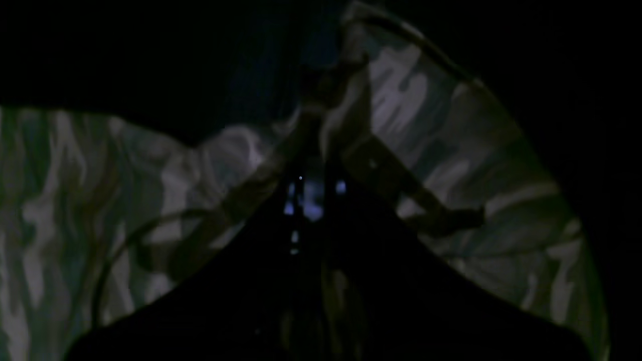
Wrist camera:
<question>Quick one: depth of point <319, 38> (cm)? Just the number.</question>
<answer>16</answer>
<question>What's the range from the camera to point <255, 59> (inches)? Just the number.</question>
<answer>6</answer>
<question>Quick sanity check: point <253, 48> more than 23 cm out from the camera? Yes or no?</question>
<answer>no</answer>
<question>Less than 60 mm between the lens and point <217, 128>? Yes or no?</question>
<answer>no</answer>
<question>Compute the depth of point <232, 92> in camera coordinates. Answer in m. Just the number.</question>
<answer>0.16</answer>
